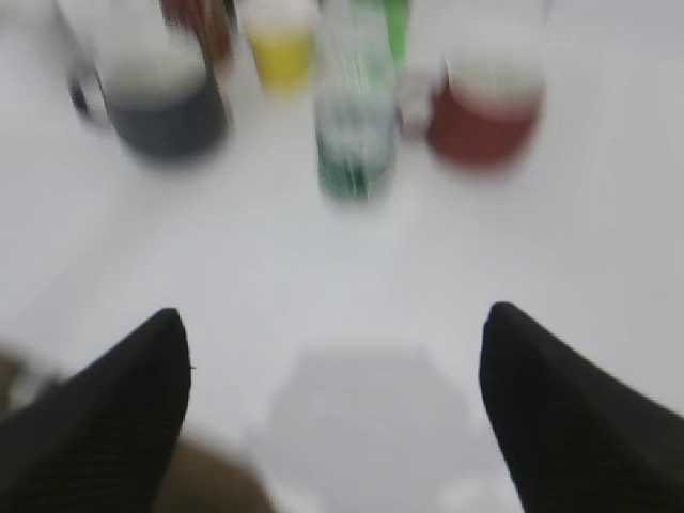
If you stretched a string from the point at column 294, row 484 straight to the point at column 223, row 257, how long would it be? A rough figure will do. About 153 millimeters
what depth is the point at column 538, row 262 at
A rough figure will do. About 359 millimeters
Can you tell if the point at column 223, row 257 is more than 860 millimeters away from the camera? No
